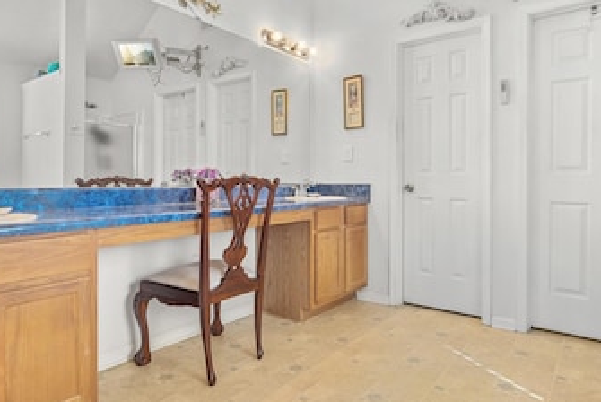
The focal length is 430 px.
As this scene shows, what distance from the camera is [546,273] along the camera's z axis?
8.56ft

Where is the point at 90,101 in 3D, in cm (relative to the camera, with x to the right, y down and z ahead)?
(-104, -50, 218)

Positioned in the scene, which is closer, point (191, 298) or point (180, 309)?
point (191, 298)

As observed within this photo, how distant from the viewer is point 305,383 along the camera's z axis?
2.02 meters

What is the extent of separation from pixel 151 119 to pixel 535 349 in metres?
2.52

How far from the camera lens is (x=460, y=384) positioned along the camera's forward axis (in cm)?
197

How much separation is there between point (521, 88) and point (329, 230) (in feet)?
4.97

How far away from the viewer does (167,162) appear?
2611 mm

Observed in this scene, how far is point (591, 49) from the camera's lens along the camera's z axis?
2.38 metres

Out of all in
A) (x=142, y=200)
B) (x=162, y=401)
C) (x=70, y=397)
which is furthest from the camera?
(x=142, y=200)

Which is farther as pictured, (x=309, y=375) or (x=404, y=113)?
(x=404, y=113)

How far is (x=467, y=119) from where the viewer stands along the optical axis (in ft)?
9.35

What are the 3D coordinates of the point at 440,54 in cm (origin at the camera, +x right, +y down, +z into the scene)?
(101, -105, 296)

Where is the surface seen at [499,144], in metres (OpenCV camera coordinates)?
(1.29, -0.37, 2.67)

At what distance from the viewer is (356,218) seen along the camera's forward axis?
3.20 meters

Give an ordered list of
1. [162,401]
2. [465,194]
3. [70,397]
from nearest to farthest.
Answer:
[70,397]
[162,401]
[465,194]

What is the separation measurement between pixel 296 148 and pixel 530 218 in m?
1.76

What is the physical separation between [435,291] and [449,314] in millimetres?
187

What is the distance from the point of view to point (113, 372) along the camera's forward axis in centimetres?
220

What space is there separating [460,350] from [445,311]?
2.25ft

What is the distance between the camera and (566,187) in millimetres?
2508

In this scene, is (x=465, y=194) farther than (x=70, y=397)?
Yes

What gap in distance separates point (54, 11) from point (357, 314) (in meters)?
2.48
